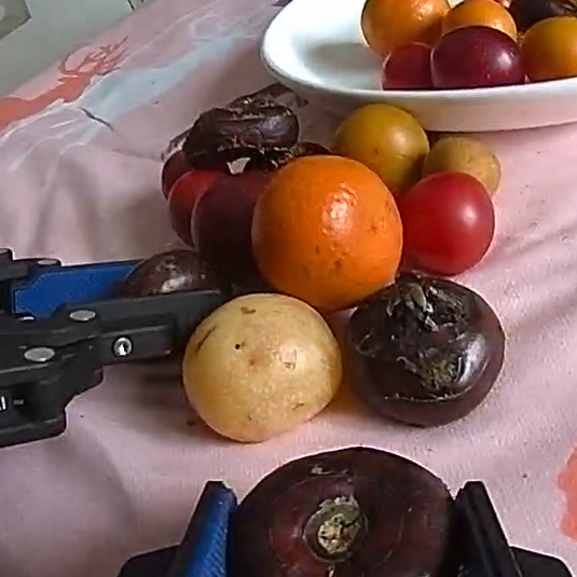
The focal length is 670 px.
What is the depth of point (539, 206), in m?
0.227
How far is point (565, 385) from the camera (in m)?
0.168
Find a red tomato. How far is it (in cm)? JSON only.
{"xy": [448, 208], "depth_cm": 20.0}
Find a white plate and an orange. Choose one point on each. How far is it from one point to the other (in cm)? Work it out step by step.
White plate: at (316, 47), depth ≈ 35.4 cm
Orange: at (328, 228), depth ≈ 17.4 cm
Offset across the image ≈ 13.5 cm
Depth offset = 35.4 - 17.4 = 18.0 cm
Distance = sqrt(offset across the image^2 + depth offset^2) = sqrt(13.5^2 + 18.0^2) = 22.5 cm
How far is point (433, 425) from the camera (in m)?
0.168
